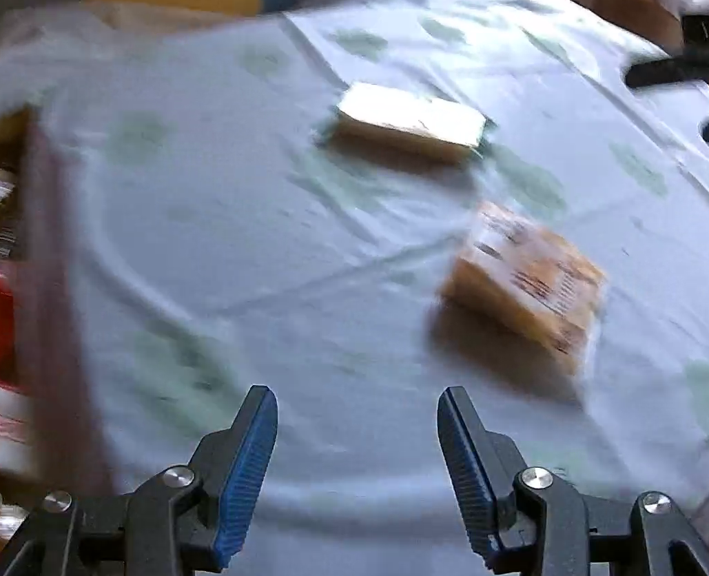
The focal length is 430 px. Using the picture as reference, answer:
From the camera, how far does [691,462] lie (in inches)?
5.79

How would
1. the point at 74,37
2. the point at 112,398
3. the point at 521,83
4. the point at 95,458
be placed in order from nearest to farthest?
the point at 95,458
the point at 112,398
the point at 521,83
the point at 74,37

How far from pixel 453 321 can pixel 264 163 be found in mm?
145

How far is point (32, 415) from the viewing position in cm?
11.7

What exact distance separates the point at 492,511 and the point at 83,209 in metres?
0.255

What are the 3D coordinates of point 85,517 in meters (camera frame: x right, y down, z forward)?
(-0.054, 0.046, 0.063)

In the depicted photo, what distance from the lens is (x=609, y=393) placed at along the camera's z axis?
0.170 m

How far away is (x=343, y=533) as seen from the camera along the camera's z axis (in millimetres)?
135

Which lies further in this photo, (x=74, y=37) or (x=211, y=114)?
(x=74, y=37)

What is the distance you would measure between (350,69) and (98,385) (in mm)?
294

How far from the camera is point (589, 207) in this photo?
0.797 ft

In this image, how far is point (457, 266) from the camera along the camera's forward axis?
0.590 ft

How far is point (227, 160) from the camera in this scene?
0.244 meters

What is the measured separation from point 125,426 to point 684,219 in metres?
0.375

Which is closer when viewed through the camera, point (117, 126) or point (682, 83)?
point (682, 83)

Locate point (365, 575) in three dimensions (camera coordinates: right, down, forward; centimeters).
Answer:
(0.4, 10.2, 12.6)

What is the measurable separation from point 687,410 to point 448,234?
0.165 m

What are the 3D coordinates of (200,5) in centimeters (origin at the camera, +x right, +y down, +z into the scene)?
(-32.6, -59.4, 70.4)

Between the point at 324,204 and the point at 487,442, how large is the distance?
0.171 meters

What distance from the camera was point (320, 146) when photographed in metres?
0.257

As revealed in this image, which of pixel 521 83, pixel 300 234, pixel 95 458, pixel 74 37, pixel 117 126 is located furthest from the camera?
pixel 74 37

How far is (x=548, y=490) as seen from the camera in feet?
0.212

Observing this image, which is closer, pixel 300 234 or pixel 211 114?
pixel 300 234
